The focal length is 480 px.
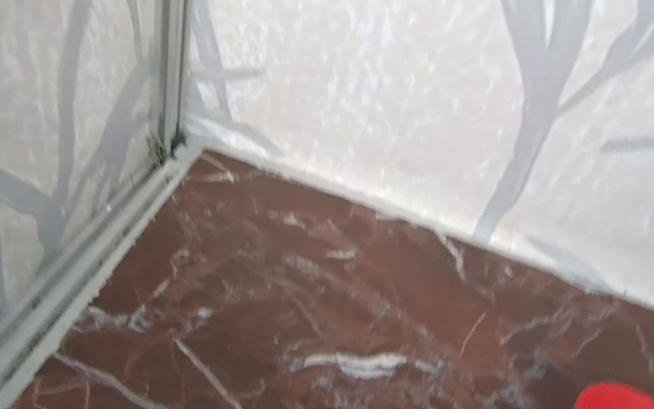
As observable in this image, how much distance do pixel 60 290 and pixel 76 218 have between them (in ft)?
0.257

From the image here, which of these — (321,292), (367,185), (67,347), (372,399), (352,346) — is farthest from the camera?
(367,185)

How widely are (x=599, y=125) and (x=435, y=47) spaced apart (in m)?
0.168

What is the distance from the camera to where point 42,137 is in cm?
37.8

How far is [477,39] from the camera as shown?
0.470 m

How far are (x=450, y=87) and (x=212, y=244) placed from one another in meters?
0.278

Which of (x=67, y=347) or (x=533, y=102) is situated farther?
(x=533, y=102)

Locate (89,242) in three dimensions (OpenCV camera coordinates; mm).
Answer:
(-244, 36, 471)

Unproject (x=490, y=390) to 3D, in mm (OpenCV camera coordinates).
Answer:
(128, 138, 427)

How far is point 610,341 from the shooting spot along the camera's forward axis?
1.645 ft

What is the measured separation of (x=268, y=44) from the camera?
51.0cm

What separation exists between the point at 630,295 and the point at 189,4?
1.852ft

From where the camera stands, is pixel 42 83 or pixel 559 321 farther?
pixel 559 321

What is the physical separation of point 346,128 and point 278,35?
12.3 centimetres

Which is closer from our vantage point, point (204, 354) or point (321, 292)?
point (204, 354)

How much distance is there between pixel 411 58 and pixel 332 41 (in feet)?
0.265

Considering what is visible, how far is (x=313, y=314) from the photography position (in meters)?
0.431

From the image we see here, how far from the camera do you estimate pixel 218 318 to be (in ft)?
1.317

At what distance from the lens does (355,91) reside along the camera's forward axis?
0.523 m

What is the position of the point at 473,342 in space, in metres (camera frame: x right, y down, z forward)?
(0.124, 0.110, 0.457)

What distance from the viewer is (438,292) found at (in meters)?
0.489

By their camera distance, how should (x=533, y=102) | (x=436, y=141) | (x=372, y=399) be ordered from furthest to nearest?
(x=436, y=141)
(x=533, y=102)
(x=372, y=399)

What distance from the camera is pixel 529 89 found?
48.8 centimetres
